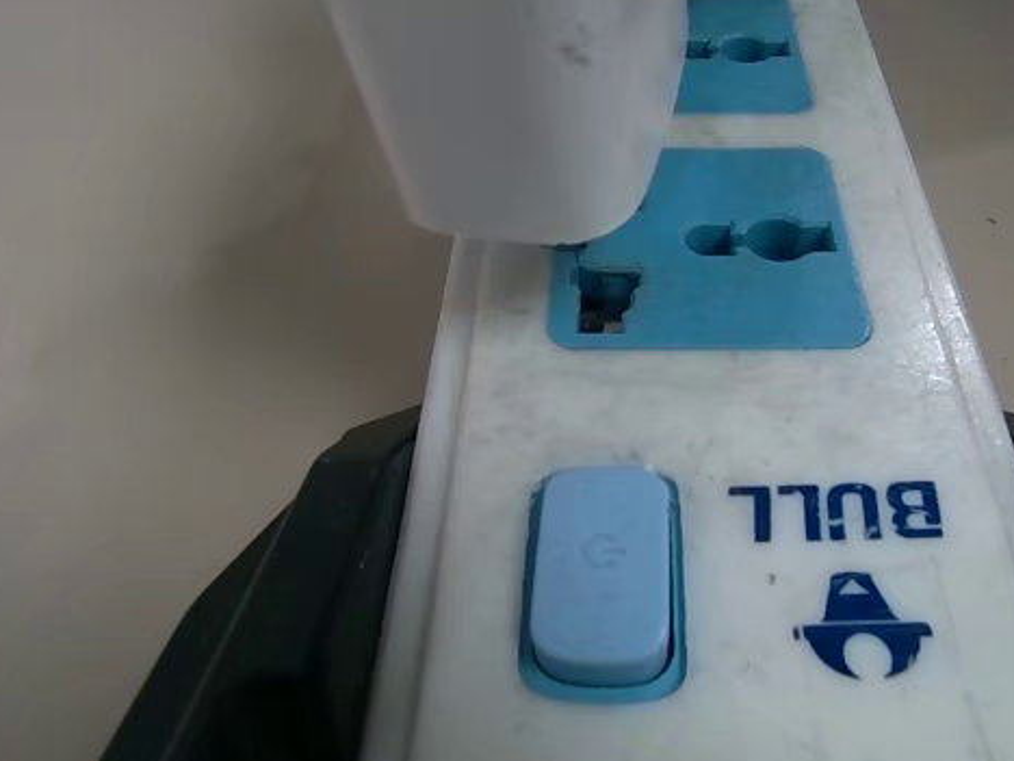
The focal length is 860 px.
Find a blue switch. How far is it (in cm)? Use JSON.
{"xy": [603, 577], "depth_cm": 6.4}
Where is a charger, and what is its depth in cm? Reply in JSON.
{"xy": [501, 24], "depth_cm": 5.8}
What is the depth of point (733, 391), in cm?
7.8
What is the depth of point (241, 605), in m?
0.062
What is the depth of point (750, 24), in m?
0.116
